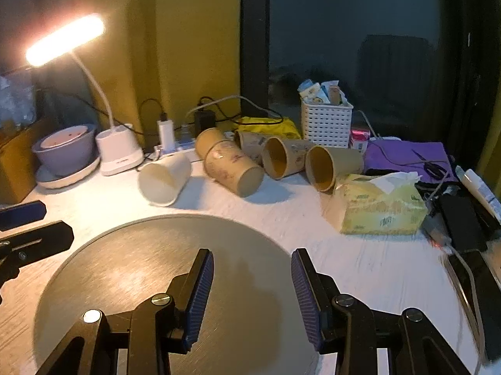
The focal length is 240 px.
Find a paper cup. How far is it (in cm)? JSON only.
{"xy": [327, 163], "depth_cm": 37.7}
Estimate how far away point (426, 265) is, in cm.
23.1
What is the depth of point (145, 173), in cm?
33.8
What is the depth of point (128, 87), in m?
0.420
